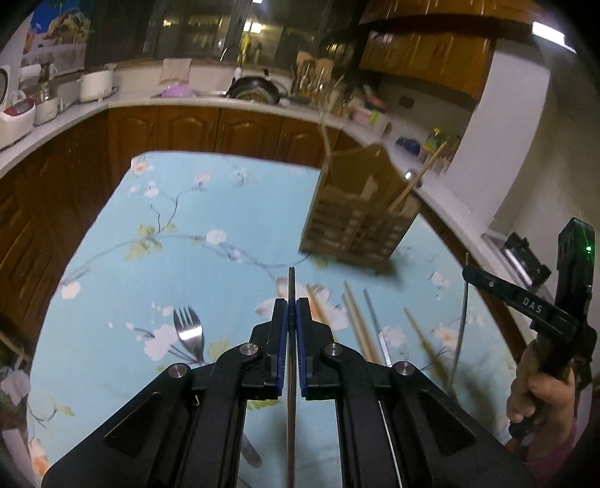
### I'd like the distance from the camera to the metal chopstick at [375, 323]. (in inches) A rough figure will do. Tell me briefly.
Depth: 11 inches.

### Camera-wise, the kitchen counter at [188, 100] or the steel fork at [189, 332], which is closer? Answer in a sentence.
That would be the steel fork.

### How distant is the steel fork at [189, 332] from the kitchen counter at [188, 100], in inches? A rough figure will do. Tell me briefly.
Roughly 48 inches in a straight line.

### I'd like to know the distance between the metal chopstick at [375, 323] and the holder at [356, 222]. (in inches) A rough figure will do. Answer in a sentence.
They're about 6 inches apart.

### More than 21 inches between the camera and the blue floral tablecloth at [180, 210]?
no

